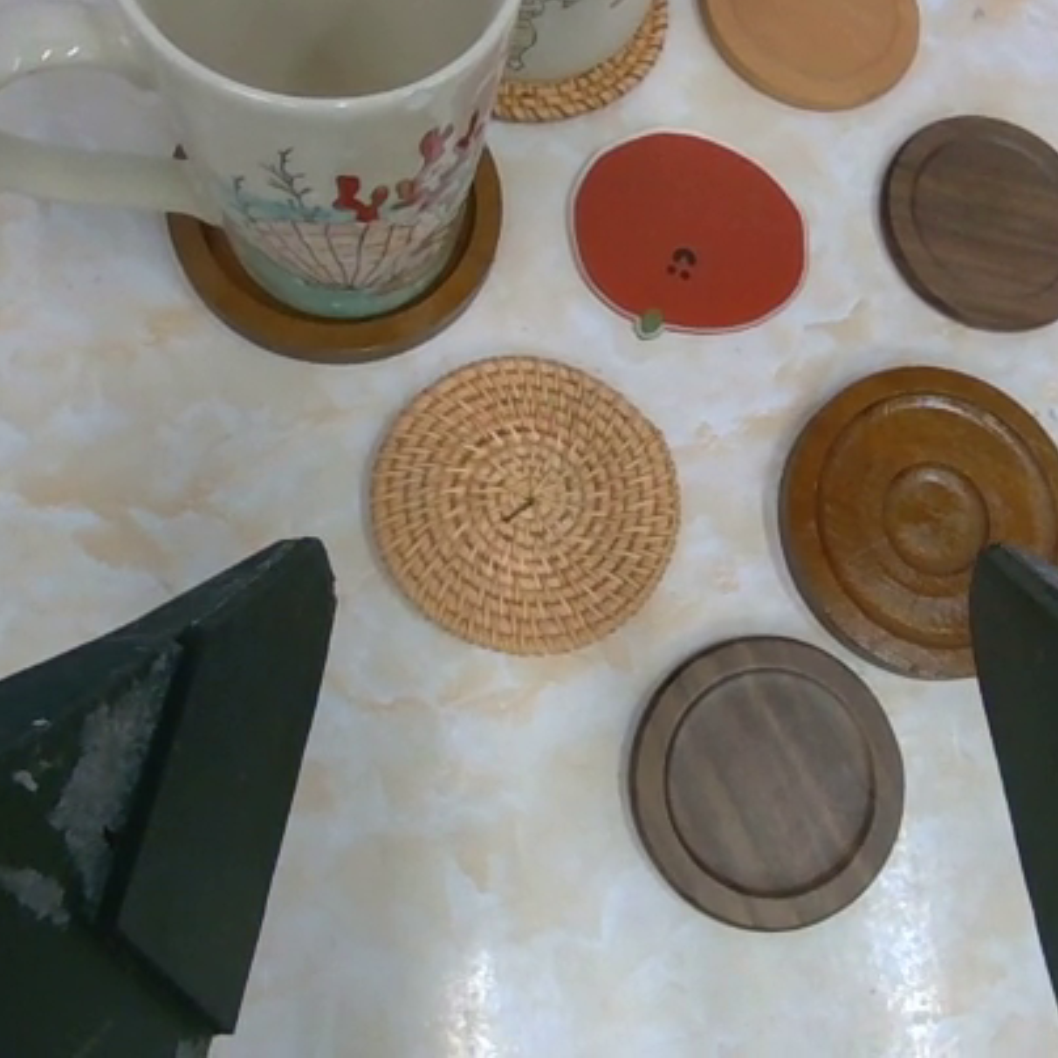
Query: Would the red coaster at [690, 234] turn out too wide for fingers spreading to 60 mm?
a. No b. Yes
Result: b
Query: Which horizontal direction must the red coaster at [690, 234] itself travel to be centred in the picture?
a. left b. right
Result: a
